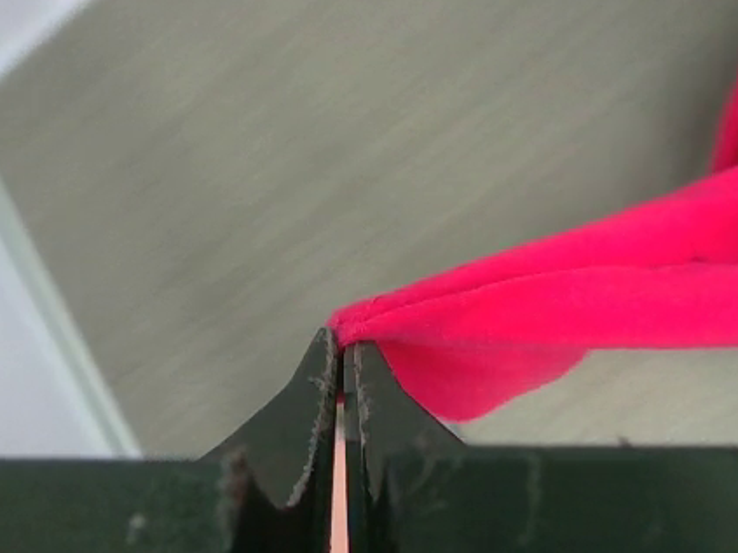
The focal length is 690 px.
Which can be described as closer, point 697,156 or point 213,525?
point 213,525

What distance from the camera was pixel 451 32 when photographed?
53.9cm

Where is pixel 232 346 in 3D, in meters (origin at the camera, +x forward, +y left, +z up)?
(0.564, 0.112, -0.057)

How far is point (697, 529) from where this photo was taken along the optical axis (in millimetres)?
33

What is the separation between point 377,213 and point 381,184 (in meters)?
0.02

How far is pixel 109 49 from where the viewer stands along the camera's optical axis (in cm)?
62.4

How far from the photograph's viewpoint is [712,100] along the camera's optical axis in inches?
19.05

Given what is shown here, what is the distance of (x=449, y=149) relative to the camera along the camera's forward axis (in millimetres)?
531

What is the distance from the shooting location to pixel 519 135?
518mm

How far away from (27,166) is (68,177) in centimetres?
5.0

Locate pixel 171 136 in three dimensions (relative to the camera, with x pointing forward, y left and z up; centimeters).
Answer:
(59.7, 17.3, 12.3)

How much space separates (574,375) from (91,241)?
1.395 feet

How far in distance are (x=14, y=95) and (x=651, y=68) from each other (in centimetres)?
56.9

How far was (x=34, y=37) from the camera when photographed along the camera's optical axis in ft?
2.12

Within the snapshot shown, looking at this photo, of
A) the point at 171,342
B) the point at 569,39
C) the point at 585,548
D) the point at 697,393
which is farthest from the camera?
the point at 171,342

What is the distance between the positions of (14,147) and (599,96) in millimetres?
527

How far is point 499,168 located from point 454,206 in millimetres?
45

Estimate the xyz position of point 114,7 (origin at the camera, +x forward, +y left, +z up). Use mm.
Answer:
(627, 238, 251)

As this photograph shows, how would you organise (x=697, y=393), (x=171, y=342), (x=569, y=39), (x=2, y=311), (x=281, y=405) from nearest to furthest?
(x=281, y=405)
(x=697, y=393)
(x=569, y=39)
(x=171, y=342)
(x=2, y=311)

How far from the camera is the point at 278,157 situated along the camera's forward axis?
1.864 feet

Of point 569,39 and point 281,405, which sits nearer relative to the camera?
point 281,405

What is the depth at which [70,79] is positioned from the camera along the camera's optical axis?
2.075 ft

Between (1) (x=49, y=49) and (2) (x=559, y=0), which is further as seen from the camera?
(1) (x=49, y=49)
